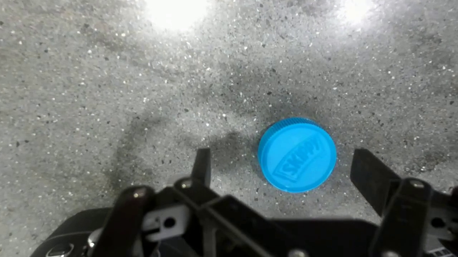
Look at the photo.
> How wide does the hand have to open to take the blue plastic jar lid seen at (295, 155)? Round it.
7 cm
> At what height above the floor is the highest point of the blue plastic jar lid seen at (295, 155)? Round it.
2 cm
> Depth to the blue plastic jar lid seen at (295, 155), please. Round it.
24 cm
